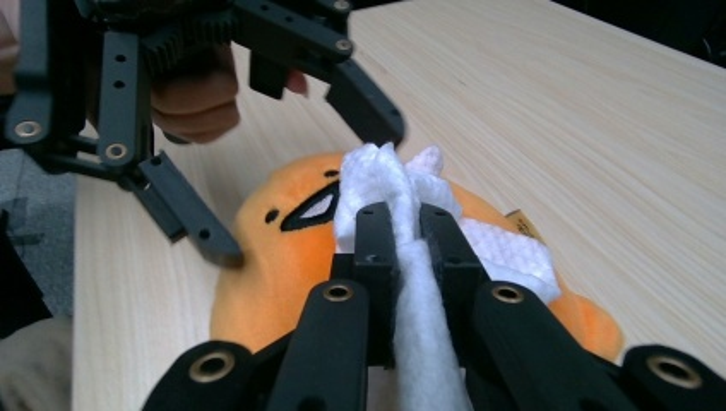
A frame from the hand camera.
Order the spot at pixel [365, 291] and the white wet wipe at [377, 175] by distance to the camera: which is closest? The spot at pixel [365, 291], by the look of it.
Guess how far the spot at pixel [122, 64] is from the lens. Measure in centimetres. Somewhere near 12.2 cm.
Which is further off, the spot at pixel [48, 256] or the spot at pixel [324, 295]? The spot at pixel [48, 256], by depth.
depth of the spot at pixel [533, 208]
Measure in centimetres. Estimated at 25.2 cm.
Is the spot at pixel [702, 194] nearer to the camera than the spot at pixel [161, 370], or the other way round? The spot at pixel [161, 370] is in front.
